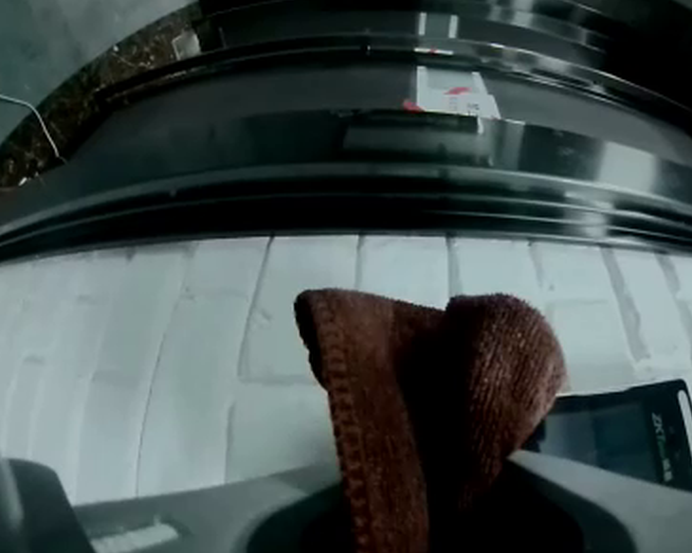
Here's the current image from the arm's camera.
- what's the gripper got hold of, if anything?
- a reddish-brown cloth
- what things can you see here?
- brown cloth, white brick-patterned wall, dark device with a screen, glossy black panels, red and white label, gripper parts
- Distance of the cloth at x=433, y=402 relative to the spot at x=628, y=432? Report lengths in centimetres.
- 11.3 centimetres
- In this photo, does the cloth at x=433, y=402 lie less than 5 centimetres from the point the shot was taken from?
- no
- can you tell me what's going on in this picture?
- a gripper is holding up a brown cloth in front of a white brick-patterned wall, with a dark device on the right and glossy black panels across the top.
